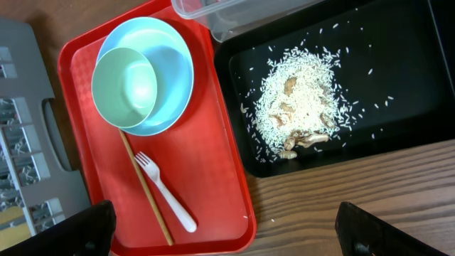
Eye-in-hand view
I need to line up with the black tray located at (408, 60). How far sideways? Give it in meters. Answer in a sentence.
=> The sideways correction needed to align the end effector with the black tray located at (408, 60) is 0.217 m to the right.
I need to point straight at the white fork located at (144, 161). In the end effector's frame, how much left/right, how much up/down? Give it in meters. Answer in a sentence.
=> To center the white fork located at (144, 161) on the tool axis, the gripper moves 0.140 m to the left and 0.146 m down.
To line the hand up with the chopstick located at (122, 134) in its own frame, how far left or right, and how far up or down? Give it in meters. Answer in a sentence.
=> Aligning the claw with the chopstick located at (122, 134) in gripper coordinates takes 0.182 m to the left and 0.107 m down.
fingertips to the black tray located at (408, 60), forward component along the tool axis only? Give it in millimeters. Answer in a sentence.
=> Depth-wise, along the approach, the black tray located at (408, 60) lies in front of the fingers by 211 mm.
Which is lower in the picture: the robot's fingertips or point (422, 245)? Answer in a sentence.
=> In the picture, point (422, 245) appears lower than the robot's fingertips.
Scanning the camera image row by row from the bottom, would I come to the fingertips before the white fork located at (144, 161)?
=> Yes.
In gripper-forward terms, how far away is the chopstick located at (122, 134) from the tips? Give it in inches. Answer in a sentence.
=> The forward offset of the chopstick located at (122, 134) from the gripper's fingertips along the approach axis is 11.4 in.
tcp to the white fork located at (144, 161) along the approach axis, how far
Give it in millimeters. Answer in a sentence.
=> The fingertips would draw even with the white fork located at (144, 161) after a forward move of 263 mm.
